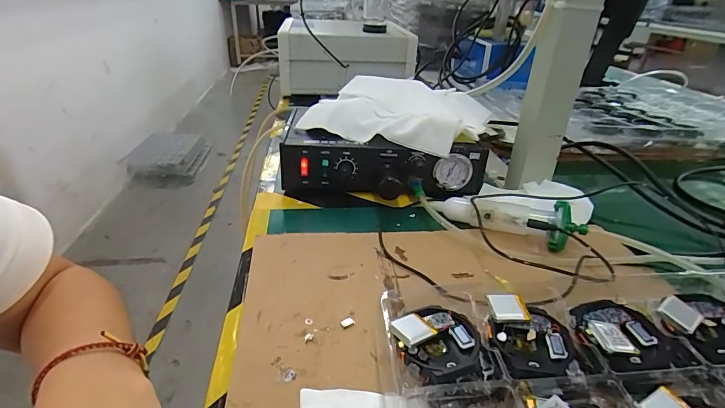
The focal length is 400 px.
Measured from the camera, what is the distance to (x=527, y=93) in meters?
0.52

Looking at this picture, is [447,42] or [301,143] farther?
[447,42]

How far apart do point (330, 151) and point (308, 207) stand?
0.07 metres

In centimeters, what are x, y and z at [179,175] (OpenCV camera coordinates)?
(-101.8, -15.6, 223.2)

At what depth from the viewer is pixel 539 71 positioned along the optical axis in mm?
493

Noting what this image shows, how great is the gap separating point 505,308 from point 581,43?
324 millimetres

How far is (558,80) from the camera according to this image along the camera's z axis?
47.1 cm

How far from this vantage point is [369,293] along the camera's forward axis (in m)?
0.33

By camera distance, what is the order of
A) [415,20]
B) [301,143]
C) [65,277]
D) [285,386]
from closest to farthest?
[285,386]
[65,277]
[301,143]
[415,20]

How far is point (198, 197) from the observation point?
210.3cm

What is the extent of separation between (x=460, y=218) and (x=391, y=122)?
14.0cm

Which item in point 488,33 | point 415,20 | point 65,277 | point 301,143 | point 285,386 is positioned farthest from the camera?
point 415,20

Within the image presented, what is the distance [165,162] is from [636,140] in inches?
85.38

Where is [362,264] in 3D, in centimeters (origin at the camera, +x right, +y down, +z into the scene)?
(0.0, 5.4, 35.8)

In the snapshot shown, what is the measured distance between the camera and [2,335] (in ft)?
0.94

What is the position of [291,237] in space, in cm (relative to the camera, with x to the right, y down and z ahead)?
(-6.8, 3.2, 38.4)

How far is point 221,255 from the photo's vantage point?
5.417 ft

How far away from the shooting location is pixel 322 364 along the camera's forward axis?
267 mm

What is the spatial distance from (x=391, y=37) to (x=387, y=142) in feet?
1.46

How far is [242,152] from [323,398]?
259.8 centimetres

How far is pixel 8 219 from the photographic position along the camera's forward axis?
0.24 metres

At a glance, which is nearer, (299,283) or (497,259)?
(299,283)

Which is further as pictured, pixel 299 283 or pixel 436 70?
pixel 436 70
